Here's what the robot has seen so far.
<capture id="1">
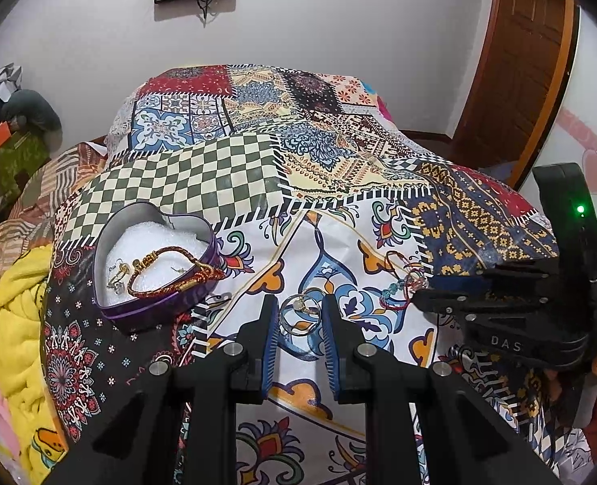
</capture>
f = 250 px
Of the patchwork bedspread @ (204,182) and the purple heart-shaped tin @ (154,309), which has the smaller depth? the purple heart-shaped tin
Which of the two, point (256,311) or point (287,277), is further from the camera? point (287,277)
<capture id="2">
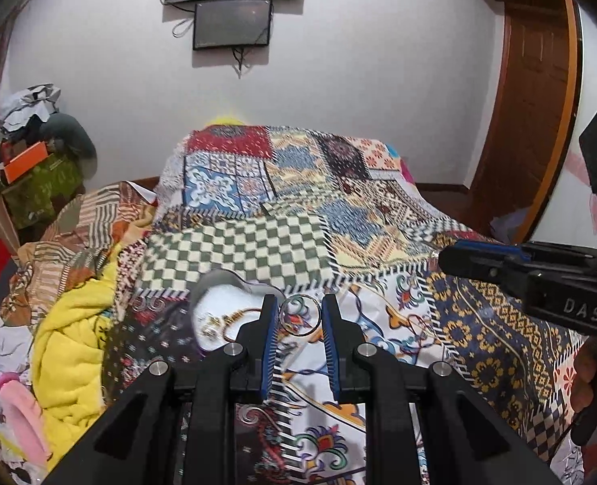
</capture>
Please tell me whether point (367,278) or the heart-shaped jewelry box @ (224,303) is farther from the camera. point (367,278)
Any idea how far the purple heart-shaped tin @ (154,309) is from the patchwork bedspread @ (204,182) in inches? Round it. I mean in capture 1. 5 inches
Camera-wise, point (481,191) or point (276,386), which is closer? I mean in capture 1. point (276,386)
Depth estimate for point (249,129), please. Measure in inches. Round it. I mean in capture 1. 16 inches
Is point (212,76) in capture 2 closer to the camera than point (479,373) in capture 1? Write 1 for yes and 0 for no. 0
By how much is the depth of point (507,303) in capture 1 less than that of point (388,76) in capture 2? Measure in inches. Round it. 45 inches
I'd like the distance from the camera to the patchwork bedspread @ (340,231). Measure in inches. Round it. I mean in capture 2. 13 inches
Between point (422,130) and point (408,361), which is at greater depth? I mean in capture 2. point (422,130)
